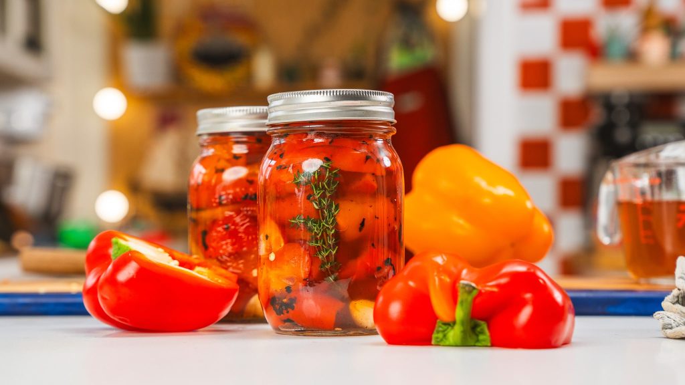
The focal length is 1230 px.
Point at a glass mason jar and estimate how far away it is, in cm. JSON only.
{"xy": [330, 211], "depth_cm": 65.7}
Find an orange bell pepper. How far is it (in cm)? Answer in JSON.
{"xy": [472, 210], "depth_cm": 80.5}
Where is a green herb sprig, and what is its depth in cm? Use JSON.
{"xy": [325, 215], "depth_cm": 65.7}
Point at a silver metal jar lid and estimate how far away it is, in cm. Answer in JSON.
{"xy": [331, 105], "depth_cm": 66.8}
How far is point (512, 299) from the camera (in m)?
0.636
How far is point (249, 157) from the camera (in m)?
0.739
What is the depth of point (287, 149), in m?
0.677
